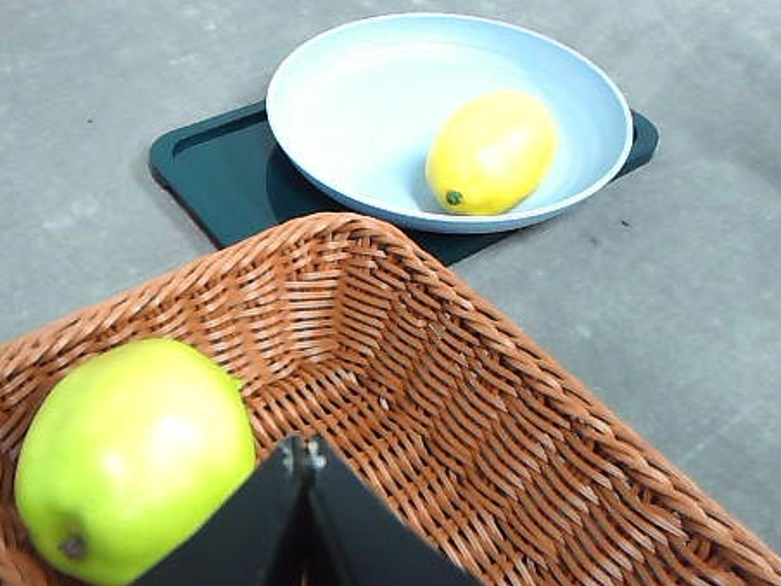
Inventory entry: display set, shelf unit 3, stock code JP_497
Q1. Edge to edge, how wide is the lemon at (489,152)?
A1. 7 cm

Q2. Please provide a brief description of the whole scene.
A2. A brown woven basket in the foreground holds a yellow-green fruit, with the dark tips of a gripper visible at the bottom edge. Behind it, a light blue dish containing a yellow lemon rests on a dark teal tray.

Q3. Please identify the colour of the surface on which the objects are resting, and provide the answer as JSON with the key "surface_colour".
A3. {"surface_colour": "grey"}

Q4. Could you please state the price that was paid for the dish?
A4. The price paid for the dish cannot be determined from the photo.

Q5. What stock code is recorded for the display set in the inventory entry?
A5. The stock code recorded for the display set is JP_497.

